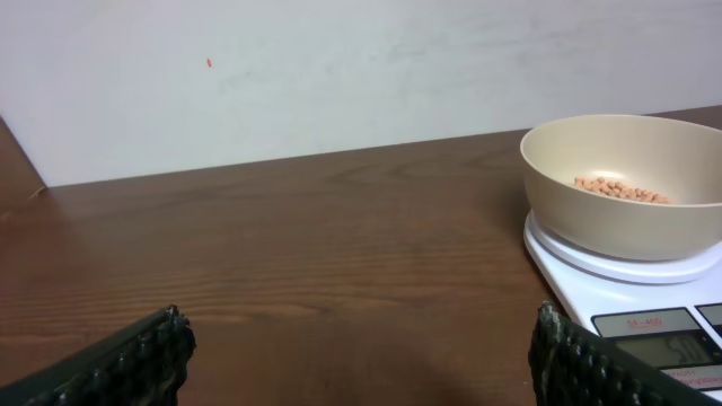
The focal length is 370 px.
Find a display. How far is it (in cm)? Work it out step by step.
Position in the image: (670, 350)
Edge pixels: (663, 335), (665, 365)
Apparent size = √((665 - 663)² + (365 - 335)²) = 30 px
Actual size ≈ 1.9 cm
Depth = focal length · actual size / apparent size = 370 · 1.9 / 30 = 23.4 cm
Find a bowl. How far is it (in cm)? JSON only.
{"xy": [658, 153], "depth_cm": 33.3}
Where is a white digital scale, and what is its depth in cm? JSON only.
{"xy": [645, 303], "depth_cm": 25.8}
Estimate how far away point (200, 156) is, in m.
0.61
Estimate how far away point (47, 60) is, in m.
0.53
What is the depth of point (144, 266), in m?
0.40
